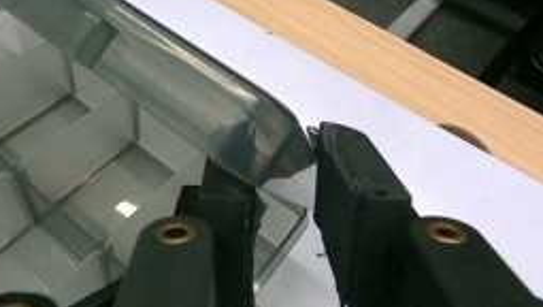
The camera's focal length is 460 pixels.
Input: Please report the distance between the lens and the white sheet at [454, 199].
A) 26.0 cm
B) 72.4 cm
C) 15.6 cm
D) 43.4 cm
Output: A
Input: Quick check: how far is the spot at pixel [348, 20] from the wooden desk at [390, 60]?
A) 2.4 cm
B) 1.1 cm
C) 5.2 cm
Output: C
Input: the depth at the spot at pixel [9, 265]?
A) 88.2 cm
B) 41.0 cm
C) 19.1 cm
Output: C
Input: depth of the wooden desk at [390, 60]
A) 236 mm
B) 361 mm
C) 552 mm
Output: B
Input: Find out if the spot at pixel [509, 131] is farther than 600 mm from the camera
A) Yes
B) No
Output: B
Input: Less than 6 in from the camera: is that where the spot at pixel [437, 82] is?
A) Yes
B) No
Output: B
